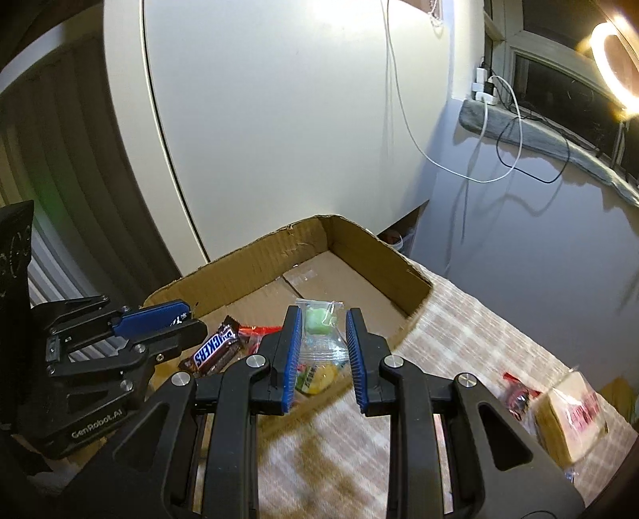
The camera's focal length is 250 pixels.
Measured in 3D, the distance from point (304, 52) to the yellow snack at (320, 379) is 0.353 m.
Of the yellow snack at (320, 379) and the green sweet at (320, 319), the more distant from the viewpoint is the yellow snack.
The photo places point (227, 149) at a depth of 0.241 m.
